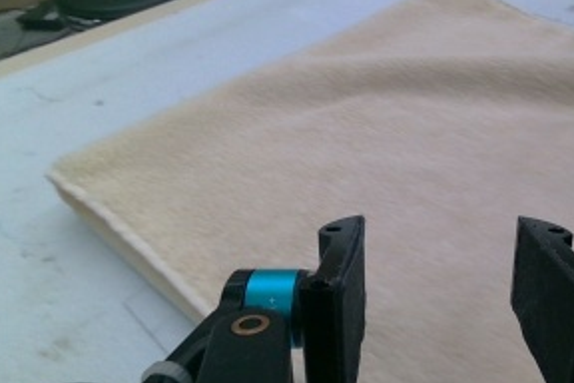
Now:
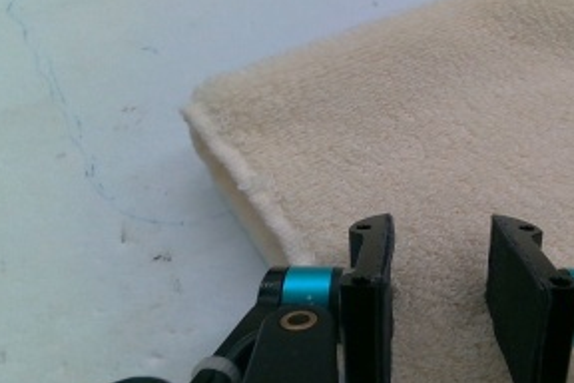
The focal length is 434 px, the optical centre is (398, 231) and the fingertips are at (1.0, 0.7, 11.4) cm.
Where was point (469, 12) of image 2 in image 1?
[221, 94]
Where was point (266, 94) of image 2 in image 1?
[93, 157]
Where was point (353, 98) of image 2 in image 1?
[150, 151]
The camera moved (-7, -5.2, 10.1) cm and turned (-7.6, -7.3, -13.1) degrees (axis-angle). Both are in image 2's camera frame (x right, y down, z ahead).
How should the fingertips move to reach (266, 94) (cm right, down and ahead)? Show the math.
In image 1: (93, 157)
Lens distortion: small
Corrected for the turn = (93, 157) rotated by (7.6, 7.3, 13.1) degrees = (188, 45)
Disparity in x = 188 - 266 = -78 px
Pixels from centre = 188 - 398 = -210 px
Depth = (focal length * move right - pixels from centre * move ahead) / disparity = (434 * (-7) - (-210) * 10.1) / (-78) = (-3038 - (-2121)) / (-78) = -917 / (-78) = 11.8 cm
Right of the camera = (x - centre x) * depth / focal length = (266 - 398) * 11.8 / 434 = -3.6 cm
Down from the camera = (y - centre y) * depth / focal length = (94 - 231) * 11.8 / 434 = -3.7 cm
Offset = (right, down, depth) - fingertips = (-3.6, -3.7, 11.8) - (1.0, 0.7, 11.4) = (-4.6, -4.4, 0.4) cm
Is that point where the fingertips would close? no
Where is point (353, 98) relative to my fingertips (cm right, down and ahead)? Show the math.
In image 1: (150, 151)
Lens distortion: small
Corrected for the turn = (150, 151) rotated by (7.6, 7.3, 13.1) degrees = (240, 49)
Disparity in x = 240 - 353 = -113 px
Pixels from centre = 240 - 398 = -158 px
Depth = (focal length * move right - pixels from centre * move ahead) / disparity = (434 * (-7) - (-158) * 10.1) / (-113) = (-3038 - (-1595.8)) / (-113) = -1442.2 / (-113) = 12.8 cm
Right of the camera = (x - centre x) * depth / focal length = (353 - 398) * 12.8 / 434 = -1.3 cm
Down from the camera = (y - centre y) * depth / focal length = (98 - 231) * 12.8 / 434 = -3.9 cm
Offset = (right, down, depth) - fingertips = (-1.3, -3.9, 12.8) - (1.0, 0.7, 11.4) = (-2.3, -4.6, 1.4) cm
Is that point where the fingertips would close? no
